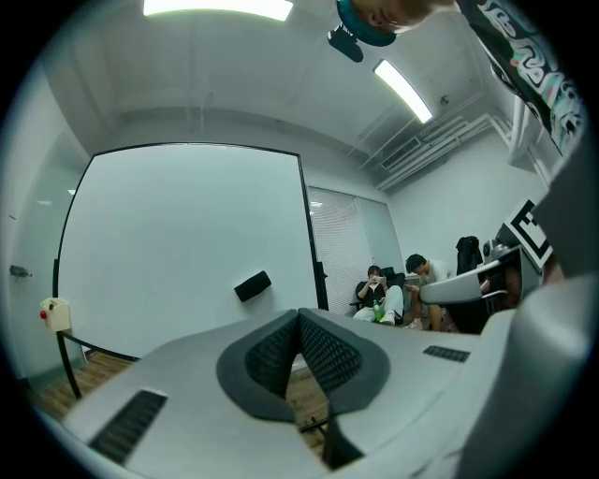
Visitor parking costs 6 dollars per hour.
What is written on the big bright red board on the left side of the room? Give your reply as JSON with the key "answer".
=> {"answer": "The big board is white, not red, and no writing can be seen on it."}
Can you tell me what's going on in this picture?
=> A wide fisheye view from a gripper shows a room with a large whiteboard, two people sitting in the background on the right, and another person leaning in at the top.
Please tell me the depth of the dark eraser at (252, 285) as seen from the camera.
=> 16.0 in
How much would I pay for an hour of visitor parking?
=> An hour of visitor parking costs 6 dollars.
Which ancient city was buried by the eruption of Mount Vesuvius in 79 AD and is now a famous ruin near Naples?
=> That city was Pompeii.
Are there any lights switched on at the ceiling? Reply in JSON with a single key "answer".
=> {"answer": "yes"}
